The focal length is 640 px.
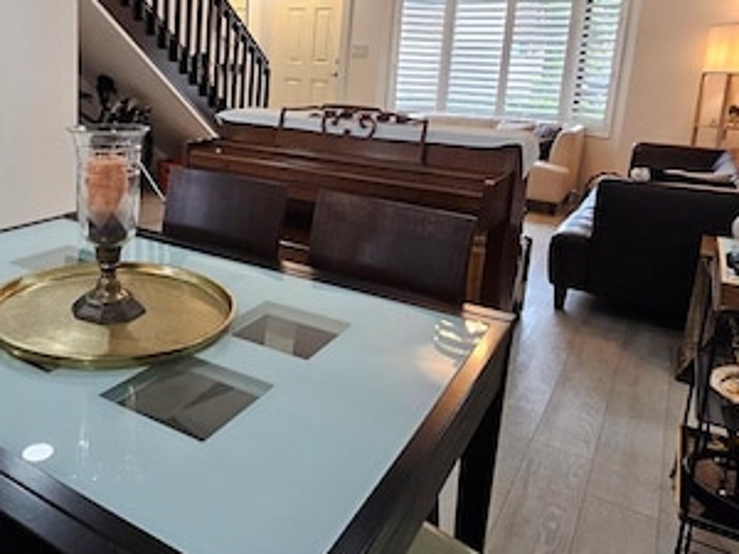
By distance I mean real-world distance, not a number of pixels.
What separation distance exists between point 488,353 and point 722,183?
314 cm

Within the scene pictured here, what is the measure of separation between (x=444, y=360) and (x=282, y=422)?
376 millimetres

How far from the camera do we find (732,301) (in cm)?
212

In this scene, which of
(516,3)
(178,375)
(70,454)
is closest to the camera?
(70,454)

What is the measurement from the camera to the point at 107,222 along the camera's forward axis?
1.25 meters

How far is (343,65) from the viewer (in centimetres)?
684

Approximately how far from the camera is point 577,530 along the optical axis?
213 cm

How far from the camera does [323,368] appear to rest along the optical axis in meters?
1.22

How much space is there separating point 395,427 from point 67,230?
132cm

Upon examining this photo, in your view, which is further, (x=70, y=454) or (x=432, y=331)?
(x=432, y=331)

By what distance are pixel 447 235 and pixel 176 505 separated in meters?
1.05

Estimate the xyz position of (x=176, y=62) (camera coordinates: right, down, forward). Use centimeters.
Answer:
(-156, -172, 480)

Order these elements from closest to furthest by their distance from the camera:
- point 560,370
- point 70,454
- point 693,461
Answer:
point 70,454 < point 693,461 < point 560,370

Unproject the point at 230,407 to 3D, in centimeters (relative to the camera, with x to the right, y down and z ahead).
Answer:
(-24, 21, 106)

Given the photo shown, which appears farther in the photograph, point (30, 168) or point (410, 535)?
point (30, 168)

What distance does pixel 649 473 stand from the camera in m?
2.46

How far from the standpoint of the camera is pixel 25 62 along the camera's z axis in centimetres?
329

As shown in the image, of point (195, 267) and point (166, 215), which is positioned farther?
point (166, 215)

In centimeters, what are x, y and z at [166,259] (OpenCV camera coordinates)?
(-56, -5, 170)

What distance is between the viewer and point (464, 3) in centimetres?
667

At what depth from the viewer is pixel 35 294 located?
1346mm

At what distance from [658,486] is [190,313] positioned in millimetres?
1709

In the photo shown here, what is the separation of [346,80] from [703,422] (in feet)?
18.2
